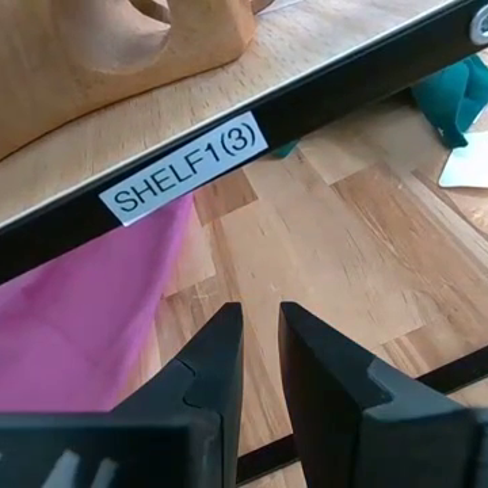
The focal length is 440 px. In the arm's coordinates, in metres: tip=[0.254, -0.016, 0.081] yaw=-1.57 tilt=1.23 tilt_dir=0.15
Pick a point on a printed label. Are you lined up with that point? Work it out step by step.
Printed label: pixel (186, 166)
Going straight down, the gripper lands at: (264, 318)
Offset right in the image: about 0.000 m
Offset up in the image: about 0.003 m
Image right, in the arm's axes = (cos(yaw), sin(yaw)) = (cos(-1.57), sin(-1.57)) = (0.001, -1.000)
Image up, in the arm's axes = (-sin(yaw), cos(yaw)) = (1.000, 0.001)
Move = offset right * image right + offset up * image up = 0.000 * (0.001, -1.000) + 0.003 * (1.000, 0.001) = (0.003, 0.000) m
Goal = tip + move = (0.254, -0.016) + (0.003, 0.000) = (0.257, -0.016) m
Distance to move = sqrt(0.003^2 + 0.000^2) = 0.003 m
Lined up (within 0.02 m)? 0.003 < 0.02, so yes
